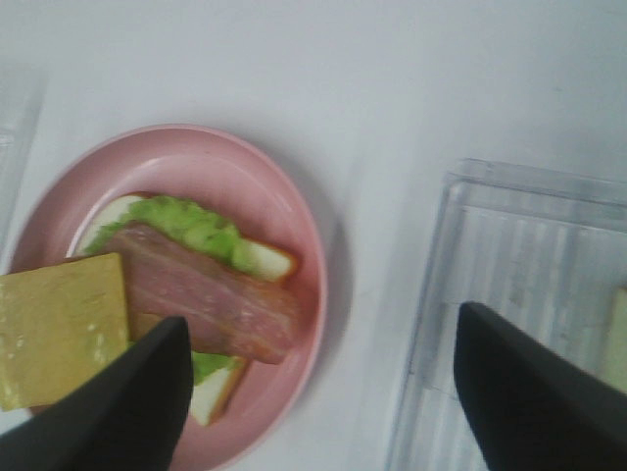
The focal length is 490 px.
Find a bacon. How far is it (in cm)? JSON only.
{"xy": [238, 314], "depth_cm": 27.3}
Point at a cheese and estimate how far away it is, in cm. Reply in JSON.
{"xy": [64, 329], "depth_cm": 29.4}
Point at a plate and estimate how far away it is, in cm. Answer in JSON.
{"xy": [206, 166], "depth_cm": 31.8}
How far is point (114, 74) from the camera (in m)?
0.348
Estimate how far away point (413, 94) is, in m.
0.308
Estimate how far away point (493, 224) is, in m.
0.290
